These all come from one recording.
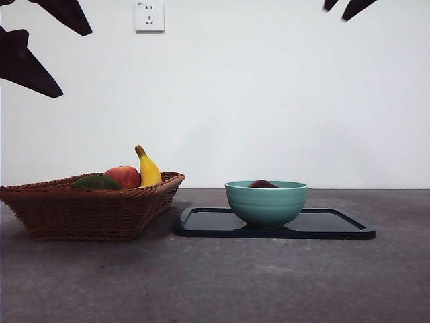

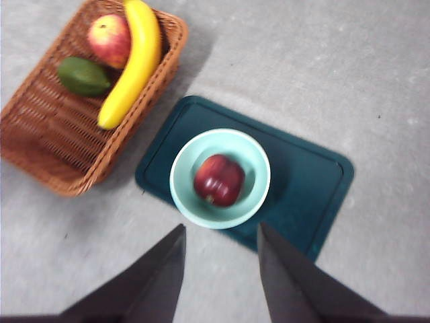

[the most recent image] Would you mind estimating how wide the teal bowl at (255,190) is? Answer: about 4.7 in
